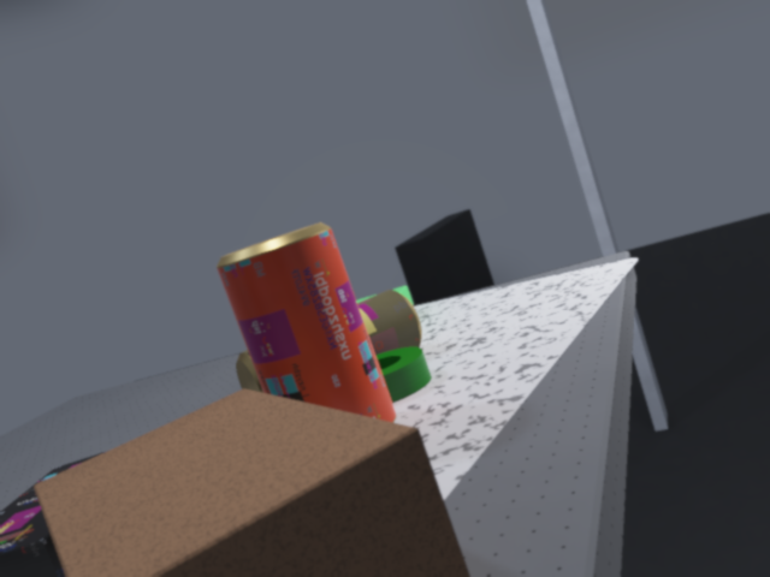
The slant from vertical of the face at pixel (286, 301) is 0°.
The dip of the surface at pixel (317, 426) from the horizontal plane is 0°.
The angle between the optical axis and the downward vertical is 82°.
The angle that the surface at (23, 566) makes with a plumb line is 0°.
